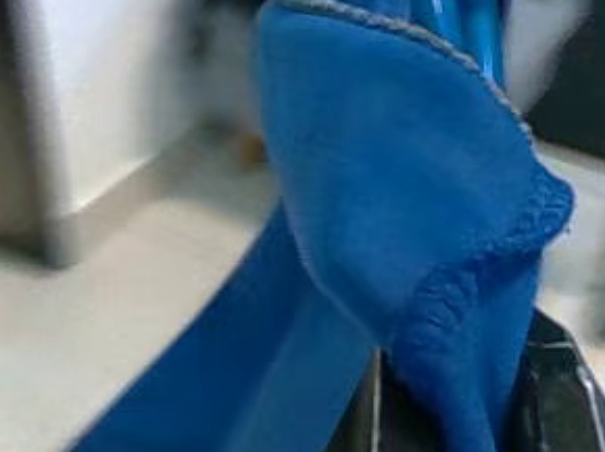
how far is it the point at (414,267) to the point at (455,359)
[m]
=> 0.010 m
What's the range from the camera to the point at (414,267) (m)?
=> 0.078 m
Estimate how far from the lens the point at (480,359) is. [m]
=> 0.074 m
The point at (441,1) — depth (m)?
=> 0.108 m
